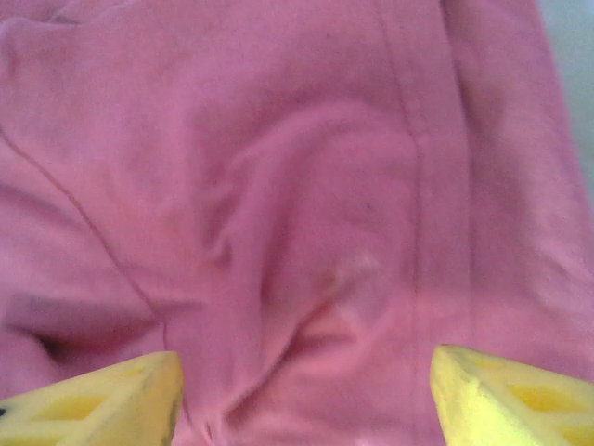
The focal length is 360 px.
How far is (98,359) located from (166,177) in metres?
0.080

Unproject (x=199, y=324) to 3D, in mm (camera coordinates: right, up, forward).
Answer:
(-41, -41, 146)

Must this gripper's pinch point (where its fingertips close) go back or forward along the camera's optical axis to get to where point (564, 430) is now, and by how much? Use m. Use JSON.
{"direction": "back", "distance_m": 0.036}

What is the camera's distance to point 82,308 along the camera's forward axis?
0.485 feet

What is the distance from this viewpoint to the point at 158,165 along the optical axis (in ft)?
0.503

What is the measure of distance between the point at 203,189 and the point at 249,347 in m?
0.067

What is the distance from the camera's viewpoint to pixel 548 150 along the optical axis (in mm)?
143

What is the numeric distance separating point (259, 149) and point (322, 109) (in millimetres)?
31

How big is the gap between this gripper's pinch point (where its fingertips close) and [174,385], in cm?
3.3

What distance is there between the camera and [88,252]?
0.501 feet

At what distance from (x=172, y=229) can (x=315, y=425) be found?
9.8 centimetres

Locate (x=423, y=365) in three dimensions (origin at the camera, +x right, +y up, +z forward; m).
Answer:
(0.049, -0.056, 0.141)

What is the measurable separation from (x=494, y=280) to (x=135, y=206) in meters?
0.150

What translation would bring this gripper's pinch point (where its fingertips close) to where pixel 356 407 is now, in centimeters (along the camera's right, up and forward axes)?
(2.1, -3.6, 4.9)

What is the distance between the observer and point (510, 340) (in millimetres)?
140

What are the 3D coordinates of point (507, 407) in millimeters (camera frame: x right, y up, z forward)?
(36, -32, 62)

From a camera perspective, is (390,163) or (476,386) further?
(390,163)

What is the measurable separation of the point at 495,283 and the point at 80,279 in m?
0.170

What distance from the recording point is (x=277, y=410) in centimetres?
14.1

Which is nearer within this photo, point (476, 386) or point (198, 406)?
point (476, 386)

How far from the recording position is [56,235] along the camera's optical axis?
0.155 m

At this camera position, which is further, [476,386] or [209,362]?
[209,362]

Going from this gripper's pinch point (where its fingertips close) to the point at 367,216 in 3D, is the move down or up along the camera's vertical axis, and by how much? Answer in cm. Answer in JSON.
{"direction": "up", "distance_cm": 3.9}

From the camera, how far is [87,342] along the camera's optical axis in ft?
0.483

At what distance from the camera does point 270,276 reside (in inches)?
5.76
